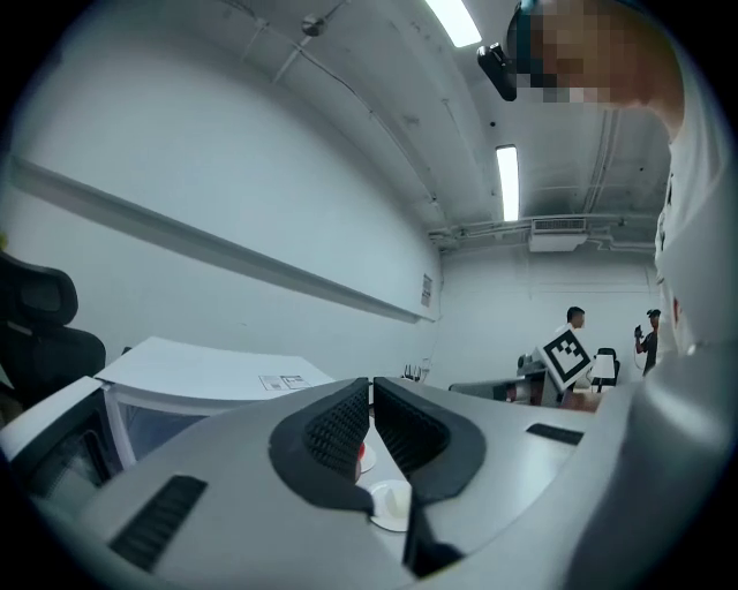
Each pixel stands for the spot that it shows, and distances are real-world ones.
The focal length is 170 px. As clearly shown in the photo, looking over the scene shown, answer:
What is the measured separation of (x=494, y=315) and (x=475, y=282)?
28.84 inches

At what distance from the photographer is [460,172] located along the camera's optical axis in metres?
1.905

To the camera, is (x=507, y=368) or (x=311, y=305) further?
(x=507, y=368)

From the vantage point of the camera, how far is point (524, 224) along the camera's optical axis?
223.1 centimetres

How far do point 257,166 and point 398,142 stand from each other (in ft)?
4.610

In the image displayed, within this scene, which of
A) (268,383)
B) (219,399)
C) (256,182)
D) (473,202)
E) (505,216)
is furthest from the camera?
(473,202)

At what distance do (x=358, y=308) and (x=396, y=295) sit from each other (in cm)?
59.9

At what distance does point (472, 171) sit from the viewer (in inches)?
72.38

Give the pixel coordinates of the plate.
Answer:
(386,507)

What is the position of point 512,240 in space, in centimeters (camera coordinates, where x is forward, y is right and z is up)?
(281.2, 286.5, 110.0)

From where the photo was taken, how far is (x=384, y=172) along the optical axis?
2.006m

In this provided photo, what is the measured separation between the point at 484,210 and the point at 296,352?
337.6 centimetres

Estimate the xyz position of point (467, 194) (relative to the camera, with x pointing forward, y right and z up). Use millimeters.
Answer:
(2237, 1511, 1550)

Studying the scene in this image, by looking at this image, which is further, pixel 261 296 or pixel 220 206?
pixel 261 296

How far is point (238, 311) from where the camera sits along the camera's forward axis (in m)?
1.054

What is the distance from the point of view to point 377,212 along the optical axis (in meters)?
1.966

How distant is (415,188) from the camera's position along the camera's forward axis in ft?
7.207

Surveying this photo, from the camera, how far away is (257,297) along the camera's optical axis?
3.811 feet
